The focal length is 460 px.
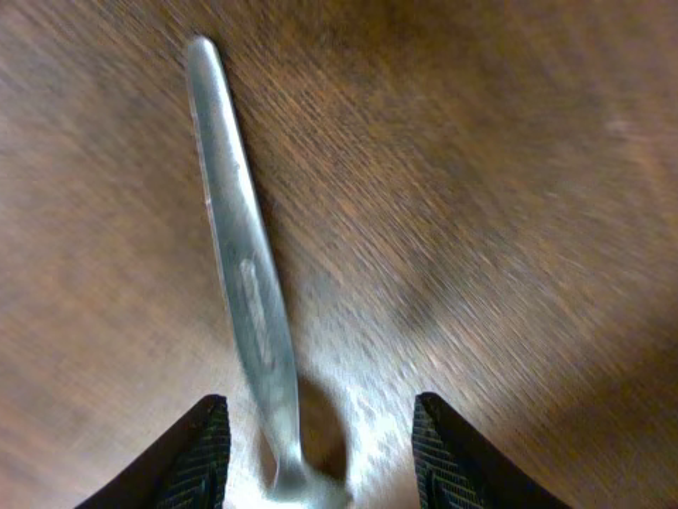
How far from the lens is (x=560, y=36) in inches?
3.24

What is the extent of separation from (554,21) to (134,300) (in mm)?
100

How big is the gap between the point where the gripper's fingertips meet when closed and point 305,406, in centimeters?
2.0

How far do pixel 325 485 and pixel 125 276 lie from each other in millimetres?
77

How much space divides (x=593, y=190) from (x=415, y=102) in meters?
0.041

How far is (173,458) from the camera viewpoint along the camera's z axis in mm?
65

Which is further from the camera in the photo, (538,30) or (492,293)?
(492,293)

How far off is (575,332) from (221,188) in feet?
0.284

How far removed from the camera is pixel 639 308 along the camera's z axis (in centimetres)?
10.6

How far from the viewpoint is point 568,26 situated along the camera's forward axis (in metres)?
0.082

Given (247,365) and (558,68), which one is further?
(247,365)

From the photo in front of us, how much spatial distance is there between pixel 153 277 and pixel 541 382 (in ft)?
0.313

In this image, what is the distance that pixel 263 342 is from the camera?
0.105 meters

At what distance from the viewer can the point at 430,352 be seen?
0.109m

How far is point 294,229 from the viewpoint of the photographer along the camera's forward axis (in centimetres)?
9.5

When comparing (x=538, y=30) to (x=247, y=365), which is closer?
(x=538, y=30)

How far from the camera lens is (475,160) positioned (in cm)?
9.1

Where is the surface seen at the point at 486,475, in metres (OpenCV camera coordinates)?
(0.020, 0.030, 0.061)

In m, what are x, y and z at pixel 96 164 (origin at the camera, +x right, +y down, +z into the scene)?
(-0.048, -0.018, 0.088)

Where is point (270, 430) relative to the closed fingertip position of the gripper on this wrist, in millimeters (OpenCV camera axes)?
(-13, 11, 20)

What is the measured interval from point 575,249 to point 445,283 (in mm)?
28

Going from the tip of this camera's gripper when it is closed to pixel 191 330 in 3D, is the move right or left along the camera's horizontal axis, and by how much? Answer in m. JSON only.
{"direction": "left", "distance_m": 0.030}

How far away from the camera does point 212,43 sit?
8.0 cm

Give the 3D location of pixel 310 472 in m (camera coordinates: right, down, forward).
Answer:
(-0.008, 0.059, 0.123)

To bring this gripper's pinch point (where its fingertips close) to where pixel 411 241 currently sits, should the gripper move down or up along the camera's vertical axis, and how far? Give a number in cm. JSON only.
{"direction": "up", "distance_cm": 3.7}
